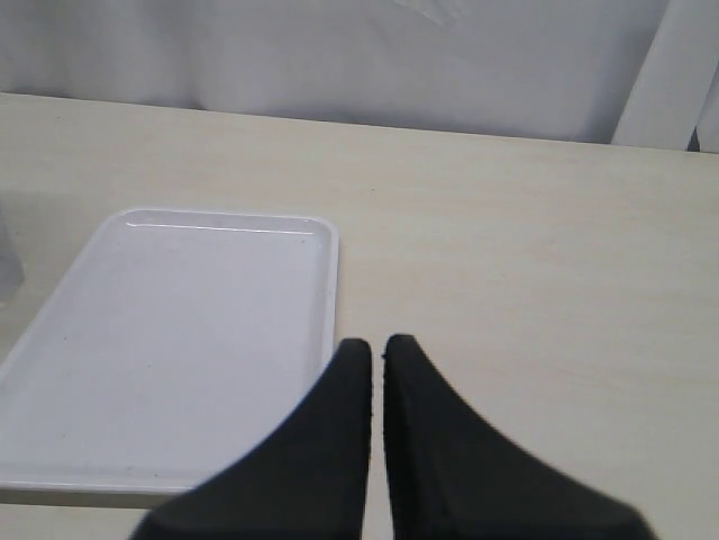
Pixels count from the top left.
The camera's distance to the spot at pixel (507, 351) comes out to 0.400 m.
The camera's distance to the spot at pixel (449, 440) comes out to 0.074 m.
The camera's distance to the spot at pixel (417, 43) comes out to 0.679 m.
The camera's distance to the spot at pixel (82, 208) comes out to 0.515 m.
